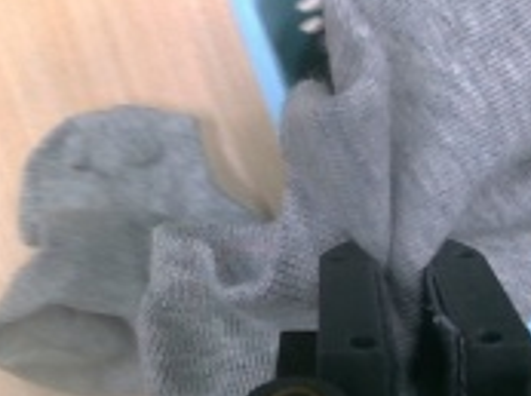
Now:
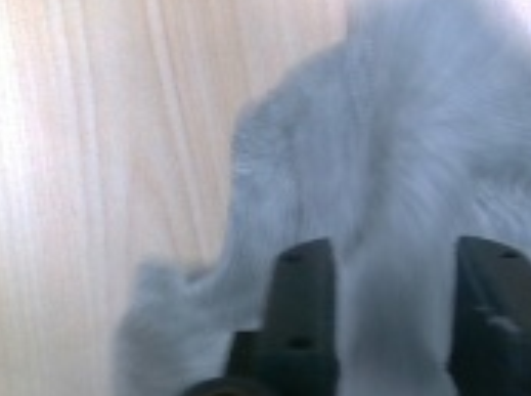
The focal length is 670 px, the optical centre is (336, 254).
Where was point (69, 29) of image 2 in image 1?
out of view
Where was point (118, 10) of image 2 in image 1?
out of view
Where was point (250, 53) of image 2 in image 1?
out of view
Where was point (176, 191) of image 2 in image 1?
out of view
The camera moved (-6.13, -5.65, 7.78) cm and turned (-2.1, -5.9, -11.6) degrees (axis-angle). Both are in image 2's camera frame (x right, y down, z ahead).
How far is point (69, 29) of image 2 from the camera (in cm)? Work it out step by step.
Same point in image 1: out of view, so can't triangulate
Estimated depth: about 19.6 cm
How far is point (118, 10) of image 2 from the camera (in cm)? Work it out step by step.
Same point in image 1: out of view, so can't triangulate
Estimated depth: about 19.4 cm
